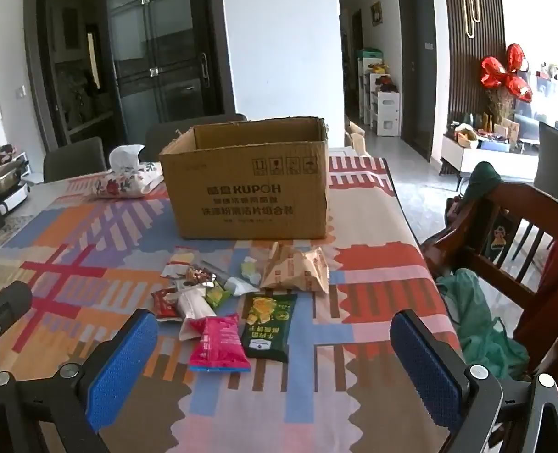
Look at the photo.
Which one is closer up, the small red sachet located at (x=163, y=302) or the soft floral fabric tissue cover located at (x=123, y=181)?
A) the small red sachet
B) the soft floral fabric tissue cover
A) the small red sachet
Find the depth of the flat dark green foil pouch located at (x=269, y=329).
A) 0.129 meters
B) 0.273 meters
B) 0.273 meters
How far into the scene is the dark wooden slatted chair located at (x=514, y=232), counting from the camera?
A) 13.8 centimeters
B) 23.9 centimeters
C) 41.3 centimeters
C) 41.3 centimeters
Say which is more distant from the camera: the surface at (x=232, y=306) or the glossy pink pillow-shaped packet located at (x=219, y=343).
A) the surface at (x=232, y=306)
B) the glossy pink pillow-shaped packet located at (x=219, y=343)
A) the surface at (x=232, y=306)
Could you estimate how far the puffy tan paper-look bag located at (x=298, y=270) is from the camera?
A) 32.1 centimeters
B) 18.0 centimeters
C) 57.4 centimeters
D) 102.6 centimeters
A) 32.1 centimeters
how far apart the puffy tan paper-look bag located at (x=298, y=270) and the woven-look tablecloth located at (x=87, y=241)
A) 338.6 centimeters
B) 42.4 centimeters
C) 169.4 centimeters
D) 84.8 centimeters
B) 42.4 centimeters
